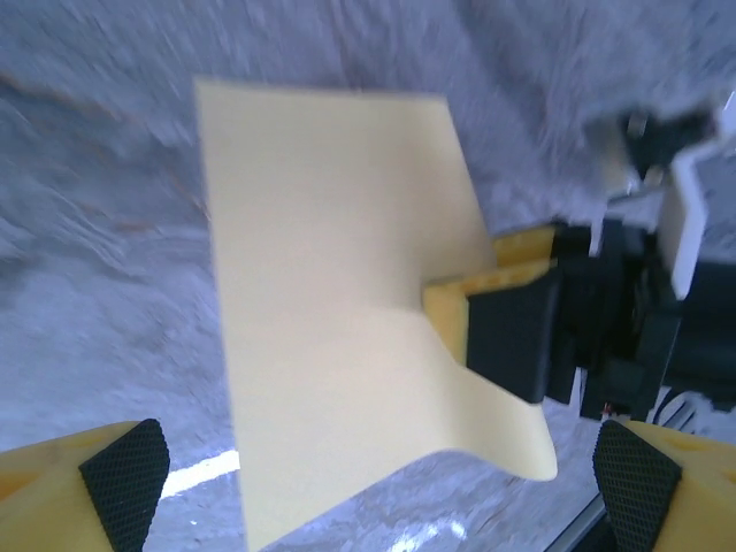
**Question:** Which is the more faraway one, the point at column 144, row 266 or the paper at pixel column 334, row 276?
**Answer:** The paper at pixel column 334, row 276

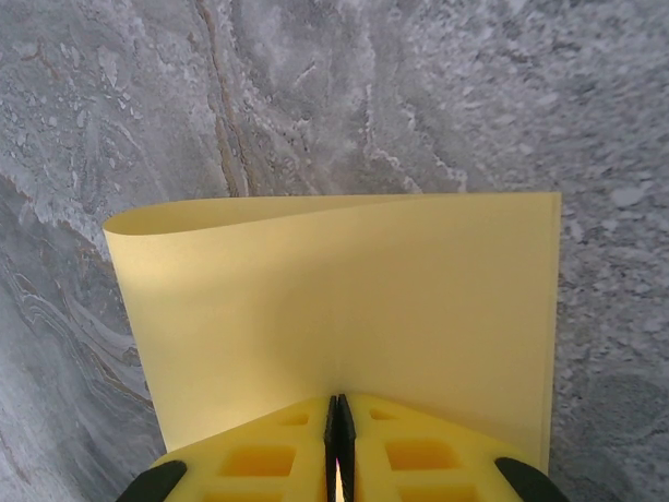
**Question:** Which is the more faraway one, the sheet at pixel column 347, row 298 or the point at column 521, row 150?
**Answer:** The sheet at pixel column 347, row 298

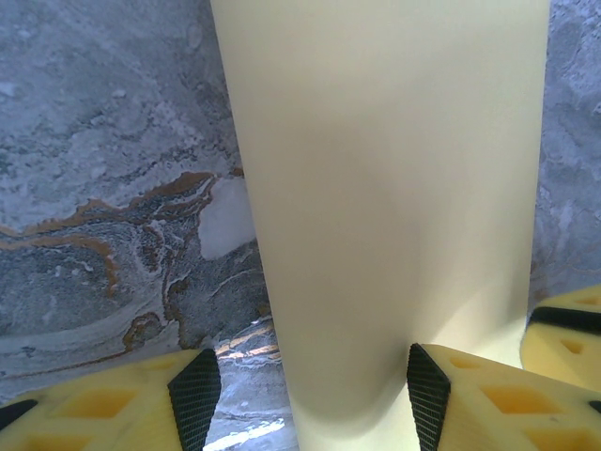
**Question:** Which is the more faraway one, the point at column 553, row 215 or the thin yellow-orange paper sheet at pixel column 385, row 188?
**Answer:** The point at column 553, row 215

